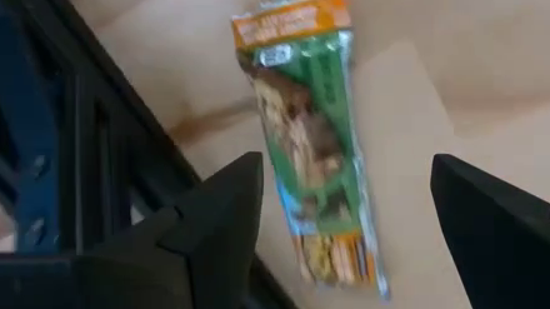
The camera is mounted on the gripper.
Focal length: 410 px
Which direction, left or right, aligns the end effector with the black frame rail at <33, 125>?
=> I'm going with left.
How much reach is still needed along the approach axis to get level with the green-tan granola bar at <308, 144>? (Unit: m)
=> 0.048 meters or so.
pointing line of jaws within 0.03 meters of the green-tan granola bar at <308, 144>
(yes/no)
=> Yes
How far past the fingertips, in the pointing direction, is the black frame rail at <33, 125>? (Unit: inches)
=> The black frame rail at <33, 125>: 0.7 inches.
